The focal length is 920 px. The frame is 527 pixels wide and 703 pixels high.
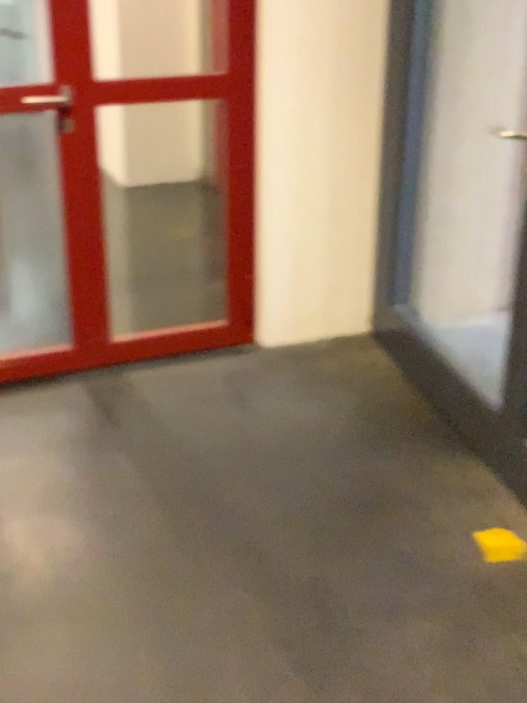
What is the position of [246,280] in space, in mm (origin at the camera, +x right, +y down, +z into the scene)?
(-65, -282, 3626)

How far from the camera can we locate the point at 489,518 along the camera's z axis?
2.66 meters

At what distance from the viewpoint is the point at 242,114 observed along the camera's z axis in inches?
131

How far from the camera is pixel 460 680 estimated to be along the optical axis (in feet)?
7.01

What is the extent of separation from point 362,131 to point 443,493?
1.43m

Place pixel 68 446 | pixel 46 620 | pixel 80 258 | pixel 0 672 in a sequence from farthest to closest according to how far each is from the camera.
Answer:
pixel 80 258 → pixel 68 446 → pixel 46 620 → pixel 0 672

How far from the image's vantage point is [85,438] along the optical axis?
3.04 meters

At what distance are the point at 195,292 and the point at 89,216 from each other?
1106 millimetres

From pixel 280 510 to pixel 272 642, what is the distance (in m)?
0.52

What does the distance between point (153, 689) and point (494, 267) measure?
2361mm

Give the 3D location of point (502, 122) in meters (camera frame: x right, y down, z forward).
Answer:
(0.94, -0.89, 3.56)

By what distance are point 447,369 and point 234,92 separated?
126cm

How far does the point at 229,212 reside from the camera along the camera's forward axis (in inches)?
138

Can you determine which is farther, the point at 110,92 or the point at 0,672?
the point at 110,92

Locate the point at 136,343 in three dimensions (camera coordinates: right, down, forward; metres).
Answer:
(-0.50, -0.03, 3.58)

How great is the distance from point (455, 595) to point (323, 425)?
2.94 feet

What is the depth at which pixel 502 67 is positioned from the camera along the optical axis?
346 cm

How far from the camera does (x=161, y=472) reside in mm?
2866

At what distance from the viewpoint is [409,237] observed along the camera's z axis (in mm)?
3586

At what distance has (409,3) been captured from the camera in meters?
3.22

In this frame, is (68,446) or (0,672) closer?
(0,672)

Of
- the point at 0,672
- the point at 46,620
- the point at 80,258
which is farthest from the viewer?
the point at 80,258
